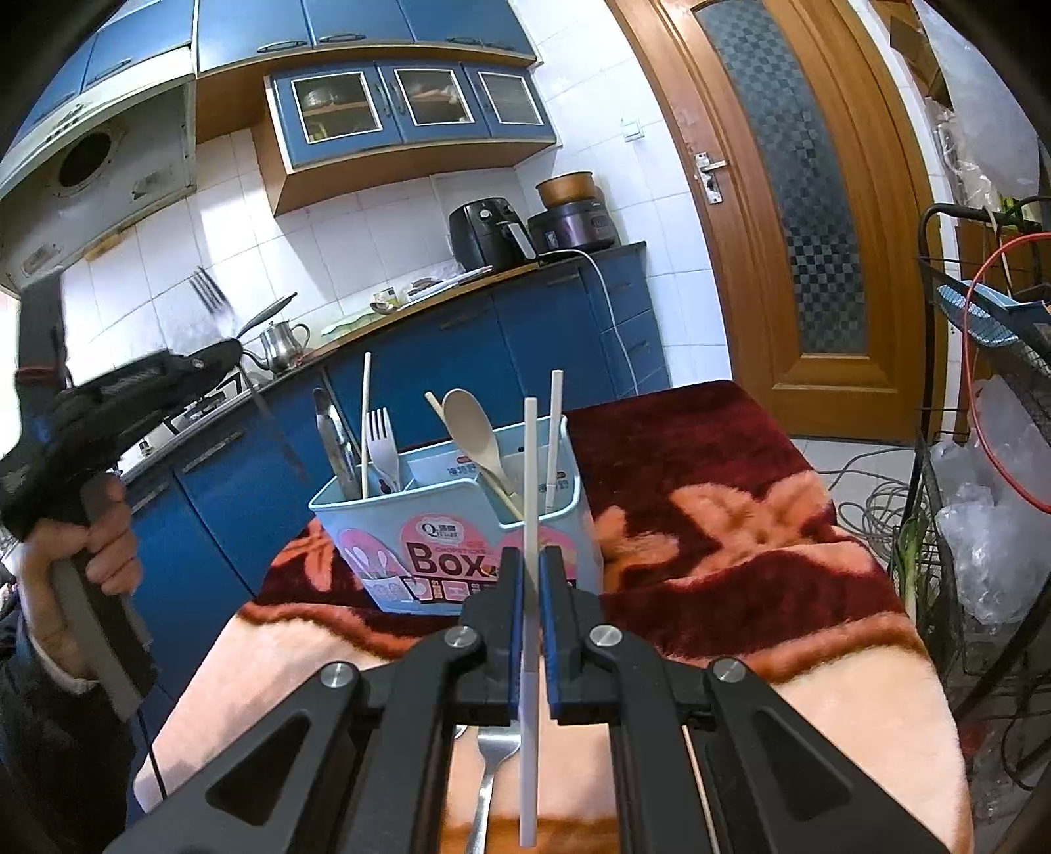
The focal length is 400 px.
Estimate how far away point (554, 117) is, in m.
1.232
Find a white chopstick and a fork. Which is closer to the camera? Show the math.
White chopstick: pixel (531, 491), depth ≈ 14.1 cm
Fork: pixel (381, 443), depth ≈ 29.1 cm
Compare the depths: 14.1 < 29.1
Answer: white chopstick
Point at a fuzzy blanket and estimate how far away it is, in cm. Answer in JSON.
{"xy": [724, 546], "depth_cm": 26.4}
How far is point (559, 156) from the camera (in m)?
1.347
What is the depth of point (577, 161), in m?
1.317
